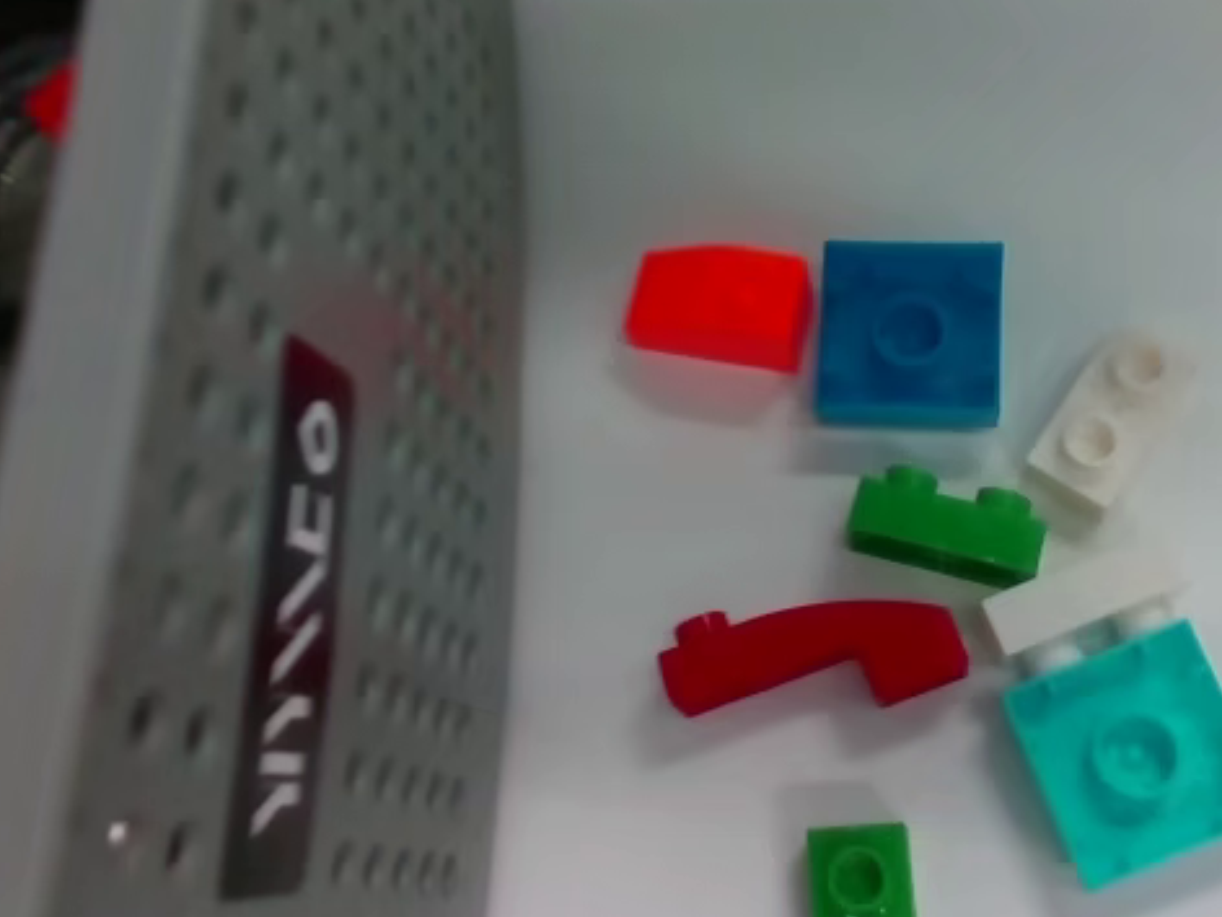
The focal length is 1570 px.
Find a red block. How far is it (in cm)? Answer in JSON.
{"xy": [726, 304], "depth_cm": 27.5}
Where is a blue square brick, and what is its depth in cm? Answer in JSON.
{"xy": [910, 309], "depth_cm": 27.7}
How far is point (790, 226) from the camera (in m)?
0.296
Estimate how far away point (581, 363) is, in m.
0.291
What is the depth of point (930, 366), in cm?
27.3
